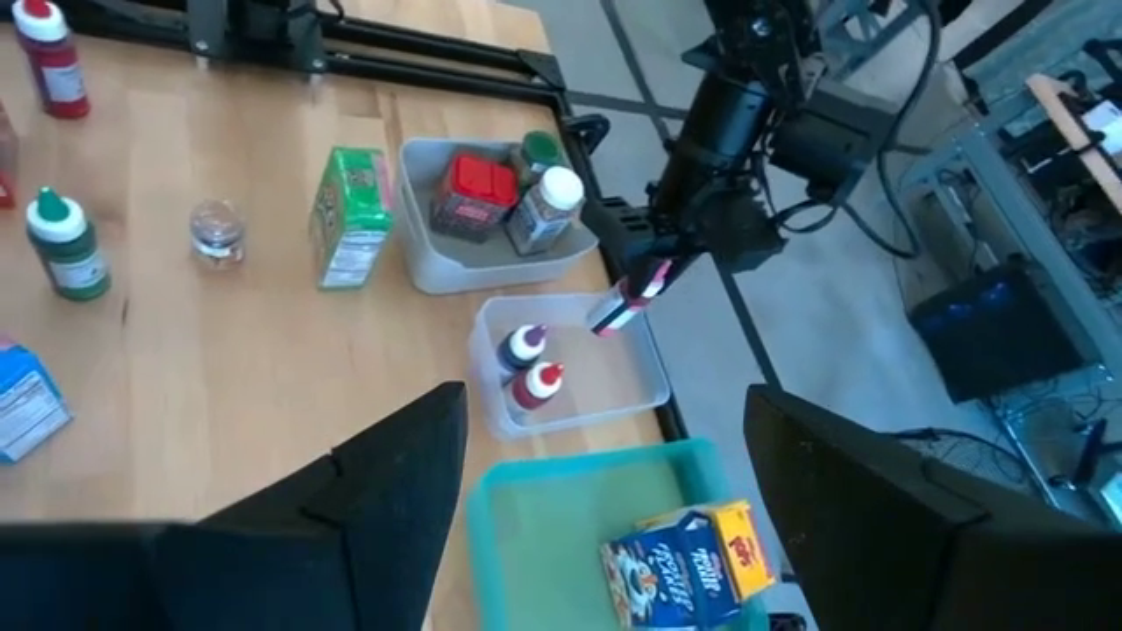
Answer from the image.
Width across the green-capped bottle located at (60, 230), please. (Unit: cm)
3.8
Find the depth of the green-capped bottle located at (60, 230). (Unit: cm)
36.5
